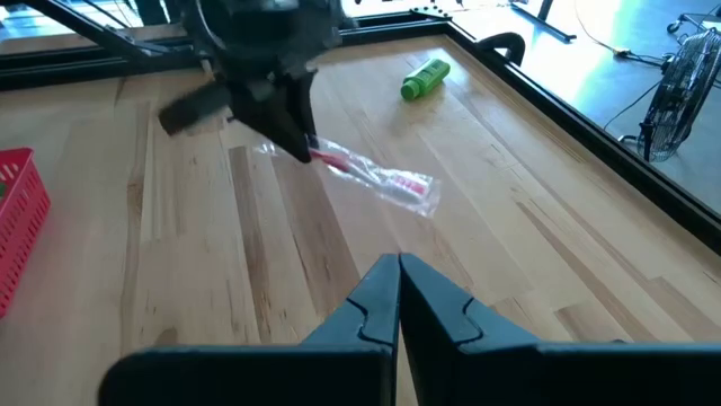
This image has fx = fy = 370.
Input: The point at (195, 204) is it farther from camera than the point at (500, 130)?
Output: Nope.
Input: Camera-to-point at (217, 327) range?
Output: About 0.274 metres.
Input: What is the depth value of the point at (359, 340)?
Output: About 0.059 metres.
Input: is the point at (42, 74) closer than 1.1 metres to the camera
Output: Yep.
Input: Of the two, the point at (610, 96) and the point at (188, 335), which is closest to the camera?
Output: The point at (188, 335).
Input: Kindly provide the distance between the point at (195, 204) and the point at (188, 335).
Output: About 0.137 metres.
